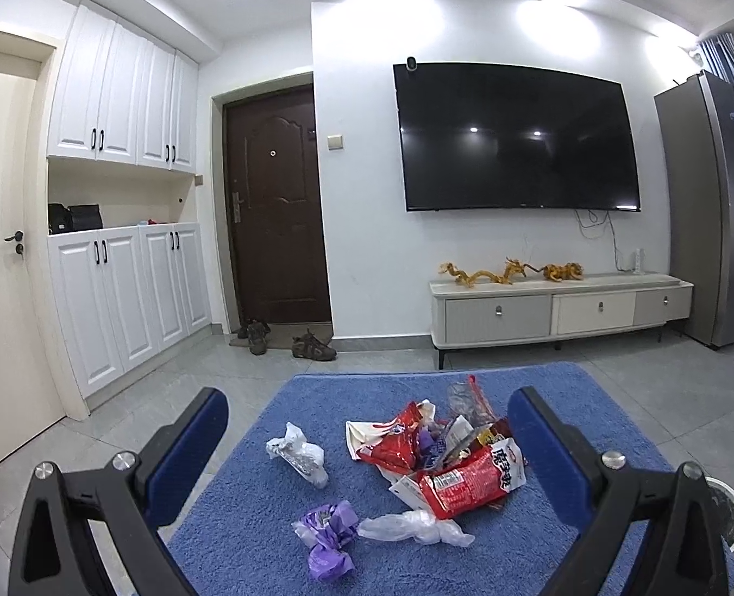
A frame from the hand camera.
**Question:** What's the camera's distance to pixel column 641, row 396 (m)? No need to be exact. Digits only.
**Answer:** 1.1

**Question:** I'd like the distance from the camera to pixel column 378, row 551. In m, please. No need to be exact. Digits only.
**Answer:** 0.3

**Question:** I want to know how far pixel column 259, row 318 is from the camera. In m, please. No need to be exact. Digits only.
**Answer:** 2.8

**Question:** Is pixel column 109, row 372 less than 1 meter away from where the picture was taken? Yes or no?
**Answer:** no

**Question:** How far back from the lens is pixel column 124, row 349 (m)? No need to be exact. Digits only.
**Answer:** 1.6

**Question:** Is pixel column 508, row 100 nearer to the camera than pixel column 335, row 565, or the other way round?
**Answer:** pixel column 335, row 565

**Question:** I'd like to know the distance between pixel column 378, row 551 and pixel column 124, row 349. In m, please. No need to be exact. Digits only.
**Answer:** 2.0

